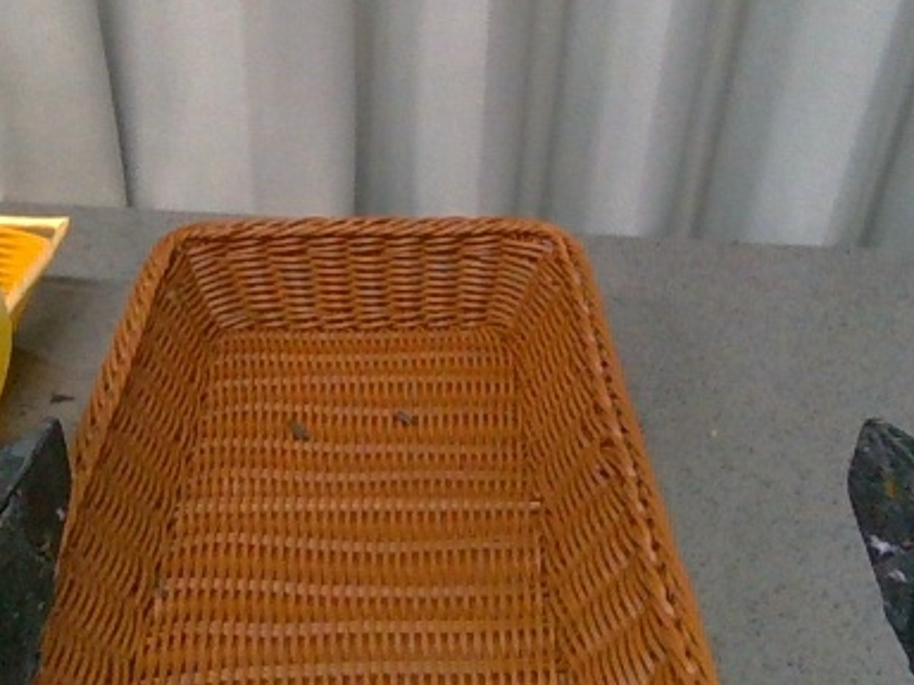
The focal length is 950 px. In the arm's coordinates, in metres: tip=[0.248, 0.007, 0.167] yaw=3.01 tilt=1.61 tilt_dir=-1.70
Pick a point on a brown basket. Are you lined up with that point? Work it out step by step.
Brown basket: pixel (370, 552)
Spot straight below the gripper: below the picture
Offset right in the picture ≈ -0.013 m
Offset up in the picture ≈ 0.225 m
Picture right, in the arm's axes = (cos(yaw), sin(yaw)) = (cos(3.01), sin(3.01)) = (-0.991, 0.131)
Picture up, in the arm's axes = (-sin(yaw), cos(yaw)) = (-0.131, -0.991)
Move = offset right × picture right + offset up × picture up = -0.013 × (-0.991, 0.131) + 0.225 × (-0.131, -0.991) = (-0.017, -0.225) m
Goal = tip + move = (0.248, 0.007) + (-0.017, -0.225) = (0.231, -0.218) m
Distance to move = √((-0.017)² + (-0.225)²) = 0.226 m
Lined up (within 0.02 m)? 0.226 ≥ 0.02, so no
